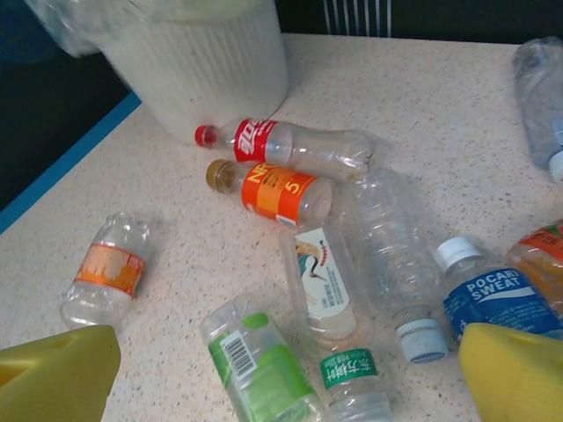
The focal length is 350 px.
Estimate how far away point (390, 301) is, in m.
0.26
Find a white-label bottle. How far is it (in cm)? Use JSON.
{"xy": [321, 277], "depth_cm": 26.9}
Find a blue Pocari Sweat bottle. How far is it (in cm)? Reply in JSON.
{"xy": [488, 300], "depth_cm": 22.4}
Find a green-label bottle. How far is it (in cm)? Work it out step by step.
Location: (256, 370)
Endpoints: (227, 392), (292, 352)
Span in the image = sqrt((292 - 227)^2 + (392 - 352)^2) = 76 px
Real span ≈ 5.4 cm
Distance = focal length * real span / span in the image = 350 * 5.4 / 76 = 24.9 cm
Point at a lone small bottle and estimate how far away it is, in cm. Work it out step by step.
Location: (110, 268)
Endpoints: (82, 262), (136, 290)
Span in the image = sqrt((136 - 82)^2 + (290 - 262)^2) = 61 px
Real span ≈ 6.0 cm
Distance = focal length * real span / span in the image = 350 * 6.0 / 61 = 34.4 cm
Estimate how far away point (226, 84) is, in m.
0.43
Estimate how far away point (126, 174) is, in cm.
51.7
